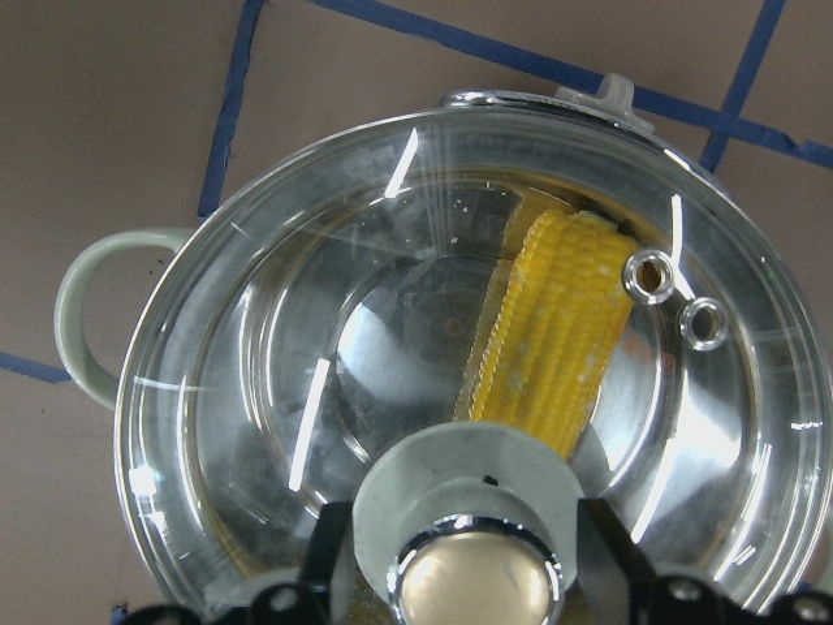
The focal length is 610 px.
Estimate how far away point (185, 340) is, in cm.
20.7
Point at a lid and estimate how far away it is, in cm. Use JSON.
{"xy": [260, 391], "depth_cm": 25.4}
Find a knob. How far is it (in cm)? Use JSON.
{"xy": [477, 586], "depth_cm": 14.8}
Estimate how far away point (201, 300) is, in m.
0.20
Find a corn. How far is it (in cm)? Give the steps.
Location: (553, 337)
Edges: (501, 305), (613, 349)
Size in pixels = √((613 - 501)² + (349 - 305)²) = 120 px
Actual size ≈ 4.8 cm
Distance = focal length × actual size / size in pixels = 610 × 4.8 / 120 = 24.4 cm
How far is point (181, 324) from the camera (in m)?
0.20
